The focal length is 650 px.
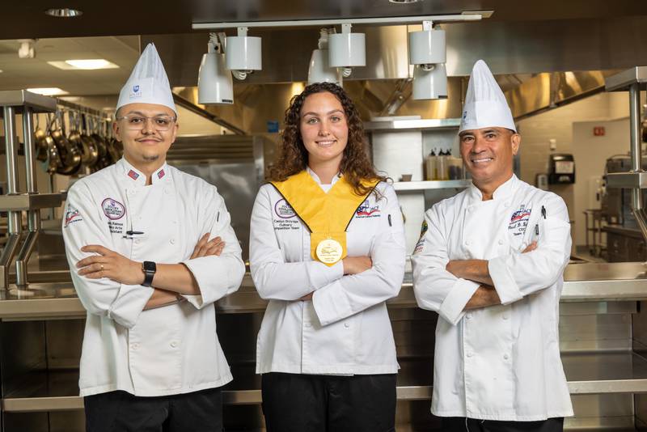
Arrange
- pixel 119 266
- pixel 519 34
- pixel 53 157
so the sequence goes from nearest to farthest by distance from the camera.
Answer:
pixel 119 266
pixel 519 34
pixel 53 157

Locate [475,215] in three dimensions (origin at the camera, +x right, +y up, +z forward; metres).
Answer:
(0.47, 0.00, 2.02)

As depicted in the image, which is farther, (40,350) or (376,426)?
(40,350)

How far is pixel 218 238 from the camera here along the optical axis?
1.99m

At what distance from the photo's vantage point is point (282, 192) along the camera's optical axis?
200cm

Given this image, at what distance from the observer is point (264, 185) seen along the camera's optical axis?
2072mm

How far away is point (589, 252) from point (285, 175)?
9.00m

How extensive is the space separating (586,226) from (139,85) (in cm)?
962

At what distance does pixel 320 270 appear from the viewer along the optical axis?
1.85 metres

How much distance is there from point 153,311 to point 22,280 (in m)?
1.04

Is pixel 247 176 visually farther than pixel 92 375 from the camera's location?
Yes

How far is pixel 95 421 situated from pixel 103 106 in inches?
361

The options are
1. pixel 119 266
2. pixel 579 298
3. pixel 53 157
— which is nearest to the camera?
pixel 119 266

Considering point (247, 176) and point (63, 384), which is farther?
point (247, 176)

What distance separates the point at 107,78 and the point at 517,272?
305 inches

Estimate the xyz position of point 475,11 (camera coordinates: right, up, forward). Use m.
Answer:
(0.58, 0.77, 2.45)

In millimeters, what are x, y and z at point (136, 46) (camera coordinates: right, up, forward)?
(-1883, 1704, 6508)

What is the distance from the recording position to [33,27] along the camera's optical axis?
2586 mm

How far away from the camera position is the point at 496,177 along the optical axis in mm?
2010

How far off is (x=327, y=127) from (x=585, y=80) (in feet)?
11.4

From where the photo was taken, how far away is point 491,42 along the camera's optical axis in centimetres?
452

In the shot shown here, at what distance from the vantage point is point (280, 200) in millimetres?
2000

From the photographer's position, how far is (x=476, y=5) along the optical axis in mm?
2371
